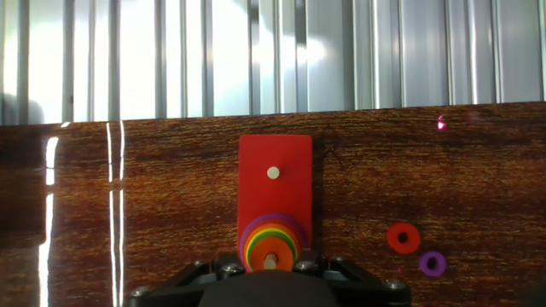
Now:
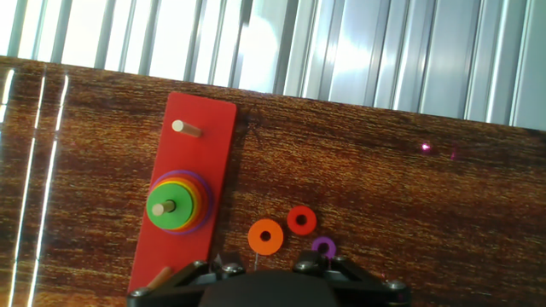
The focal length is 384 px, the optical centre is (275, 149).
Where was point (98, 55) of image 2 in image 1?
[158, 103]
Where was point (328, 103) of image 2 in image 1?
[405, 109]
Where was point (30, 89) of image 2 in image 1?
[93, 152]
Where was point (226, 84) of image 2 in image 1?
[294, 110]
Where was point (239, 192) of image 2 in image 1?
[330, 219]
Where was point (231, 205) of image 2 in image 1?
[324, 235]
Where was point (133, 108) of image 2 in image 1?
[204, 152]
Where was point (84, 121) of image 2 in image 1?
[156, 175]
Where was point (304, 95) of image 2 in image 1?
[378, 106]
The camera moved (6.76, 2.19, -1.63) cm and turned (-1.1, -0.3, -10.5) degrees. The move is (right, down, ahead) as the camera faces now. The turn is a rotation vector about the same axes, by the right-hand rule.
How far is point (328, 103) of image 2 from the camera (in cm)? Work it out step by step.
In image 1: (405, 109)
Lens distortion: small
Corrected for the turn = (405, 109) rotated by (1.1, 0.3, 10.5) degrees = (413, 126)
Disparity in x = 413 − 328 = 85 px
Pixels from centre = 413 − 275 = 138 px
Depth = (focal length × move right − pixels from centre × move ahead) / disparity = (384 × 6.76 − 138 × (-1.63)) / 85 = (2595.84 − (-224.94)) / 85 = 2820.78 / 85 = 33.2 cm
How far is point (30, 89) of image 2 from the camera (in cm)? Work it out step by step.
In image 1: (93, 152)
Lens distortion: small
Corrected for the turn = (93, 152) rotated by (1.1, 0.3, 10.5) degrees = (98, 112)
Disparity in x = 98 − 30 = 68 px
Pixels from centre = 98 − 275 = -177 px
Depth = (focal length × move right − pixels from centre × move ahead) / disparity = (384 × 6.76 − (-177) × (-1.63)) / 68 = (2595.84 − 288.51) / 68 = 2307.33 / 68 = 33.9 cm
